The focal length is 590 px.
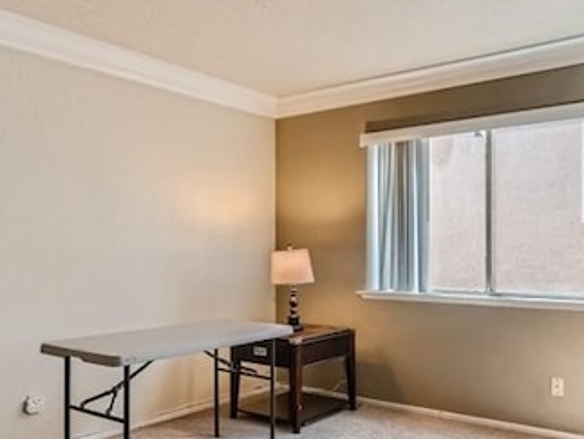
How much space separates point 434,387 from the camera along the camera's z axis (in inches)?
167

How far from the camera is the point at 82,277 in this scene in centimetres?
379

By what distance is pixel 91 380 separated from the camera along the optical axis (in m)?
3.76

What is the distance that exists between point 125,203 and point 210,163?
85cm

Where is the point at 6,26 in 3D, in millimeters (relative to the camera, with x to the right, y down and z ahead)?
(-1582, -1062, 3463)

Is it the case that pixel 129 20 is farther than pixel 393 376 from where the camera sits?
No

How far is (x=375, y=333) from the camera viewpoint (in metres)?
4.58

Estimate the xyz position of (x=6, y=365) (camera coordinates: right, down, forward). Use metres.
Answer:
(-1.62, 0.84, 3.38)

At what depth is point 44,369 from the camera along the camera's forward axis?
3.55m

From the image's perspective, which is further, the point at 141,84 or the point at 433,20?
the point at 141,84

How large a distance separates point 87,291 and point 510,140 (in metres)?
3.02

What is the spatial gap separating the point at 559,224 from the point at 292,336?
6.40 feet

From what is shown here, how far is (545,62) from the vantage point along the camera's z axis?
3.86 metres

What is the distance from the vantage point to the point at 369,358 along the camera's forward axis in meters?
4.60

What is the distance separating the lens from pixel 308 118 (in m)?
5.10

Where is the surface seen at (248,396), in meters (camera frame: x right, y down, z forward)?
(-0.35, 1.47, 4.79)

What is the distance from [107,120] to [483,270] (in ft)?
9.10

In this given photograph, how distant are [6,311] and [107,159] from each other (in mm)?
1150

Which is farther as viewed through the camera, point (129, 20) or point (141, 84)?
point (141, 84)

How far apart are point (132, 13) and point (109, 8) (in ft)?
0.42

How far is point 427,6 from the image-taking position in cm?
325
